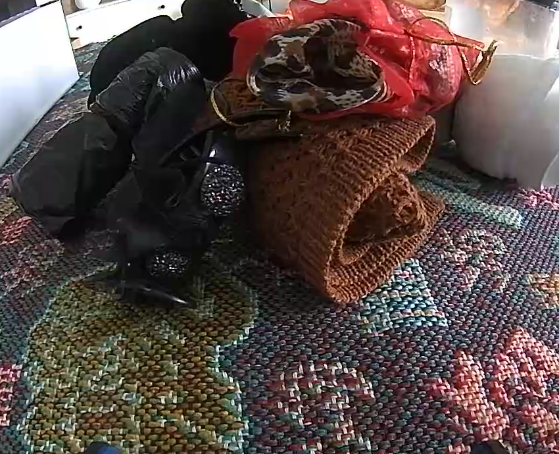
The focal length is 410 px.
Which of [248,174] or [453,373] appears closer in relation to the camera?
[453,373]

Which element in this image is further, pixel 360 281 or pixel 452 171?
pixel 452 171

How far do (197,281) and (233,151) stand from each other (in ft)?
0.173

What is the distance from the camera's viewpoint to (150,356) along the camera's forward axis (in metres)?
0.130

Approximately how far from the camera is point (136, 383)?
0.122m

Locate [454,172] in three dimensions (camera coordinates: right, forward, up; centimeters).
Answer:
(9.8, 21.6, 3.5)

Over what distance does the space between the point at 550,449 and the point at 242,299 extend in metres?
0.123

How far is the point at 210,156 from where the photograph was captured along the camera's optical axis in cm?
13.2

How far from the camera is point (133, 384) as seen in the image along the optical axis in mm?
121

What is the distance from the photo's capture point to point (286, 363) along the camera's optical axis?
126 mm

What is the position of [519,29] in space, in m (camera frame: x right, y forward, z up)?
(0.153, 0.215, 0.145)

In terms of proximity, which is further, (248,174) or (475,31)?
(475,31)

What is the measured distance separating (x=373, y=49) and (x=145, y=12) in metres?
2.971

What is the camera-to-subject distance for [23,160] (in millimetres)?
261

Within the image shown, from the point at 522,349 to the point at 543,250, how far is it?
0.069 meters

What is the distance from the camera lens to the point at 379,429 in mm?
106

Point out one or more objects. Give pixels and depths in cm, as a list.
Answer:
- red gauzy cloth (406, 48): 11.4 cm
- leopard-print cloth (314, 68): 10.9 cm
- white garment (524, 114): 16.8 cm
- rolled brown knit (346, 206): 11.7 cm
- patterned tablecloth (287, 403): 11.5 cm

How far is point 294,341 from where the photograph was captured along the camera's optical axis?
0.436ft
